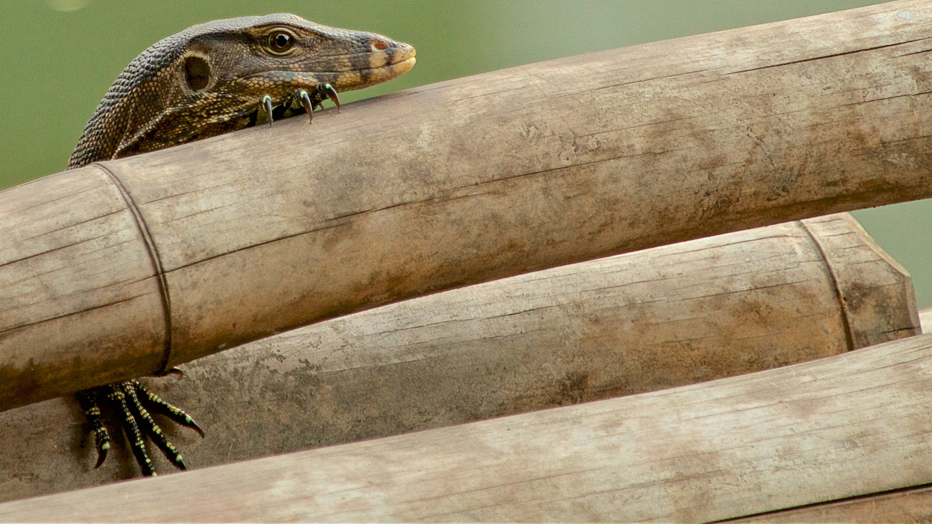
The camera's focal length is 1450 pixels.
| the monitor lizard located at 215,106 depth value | 50.9 centimeters |
